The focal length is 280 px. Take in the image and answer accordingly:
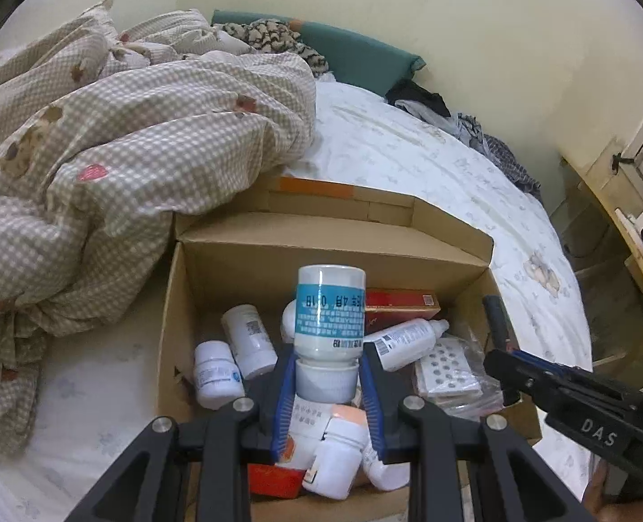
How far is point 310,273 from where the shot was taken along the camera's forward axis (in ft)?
0.385

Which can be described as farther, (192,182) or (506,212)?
(506,212)

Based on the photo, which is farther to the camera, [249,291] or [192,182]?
[249,291]

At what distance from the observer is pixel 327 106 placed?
0.655m

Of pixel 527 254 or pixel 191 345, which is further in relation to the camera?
pixel 527 254

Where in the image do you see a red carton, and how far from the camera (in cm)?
(401,304), 24.6 cm

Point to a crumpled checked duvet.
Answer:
[103, 152]

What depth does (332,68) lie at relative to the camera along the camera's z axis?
83.8 centimetres

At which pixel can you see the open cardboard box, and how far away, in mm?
(172, 304), 152 mm

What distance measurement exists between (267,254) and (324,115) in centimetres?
54.6

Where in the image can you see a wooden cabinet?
[610, 179]

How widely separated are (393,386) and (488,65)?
3.601 ft

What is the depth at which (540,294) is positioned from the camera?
0.389 m

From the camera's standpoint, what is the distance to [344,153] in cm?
50.3

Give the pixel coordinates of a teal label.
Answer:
(329, 313)

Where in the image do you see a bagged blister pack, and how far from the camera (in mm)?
(448,369), 226 mm

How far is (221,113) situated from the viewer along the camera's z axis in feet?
0.644

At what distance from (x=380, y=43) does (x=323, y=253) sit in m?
0.950

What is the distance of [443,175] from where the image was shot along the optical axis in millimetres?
570

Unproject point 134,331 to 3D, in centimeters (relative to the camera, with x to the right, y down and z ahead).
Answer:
(-18.1, 6.5, 21.5)

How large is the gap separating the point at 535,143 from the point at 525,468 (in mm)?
1165

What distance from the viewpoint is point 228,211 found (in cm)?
30.7

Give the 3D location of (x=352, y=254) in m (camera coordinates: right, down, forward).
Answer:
(0.024, -0.005, 0.209)
